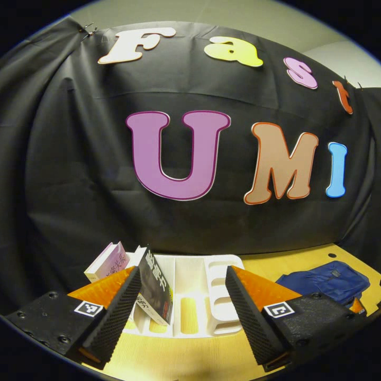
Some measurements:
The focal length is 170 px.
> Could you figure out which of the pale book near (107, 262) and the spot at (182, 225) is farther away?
spot at (182, 225)
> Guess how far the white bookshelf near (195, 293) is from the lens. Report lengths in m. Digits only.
0.449
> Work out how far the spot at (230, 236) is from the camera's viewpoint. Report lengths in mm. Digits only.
619
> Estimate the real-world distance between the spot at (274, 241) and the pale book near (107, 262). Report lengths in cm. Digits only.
65.0
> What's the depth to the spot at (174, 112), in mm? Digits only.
482
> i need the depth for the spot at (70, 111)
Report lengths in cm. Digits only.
40.7
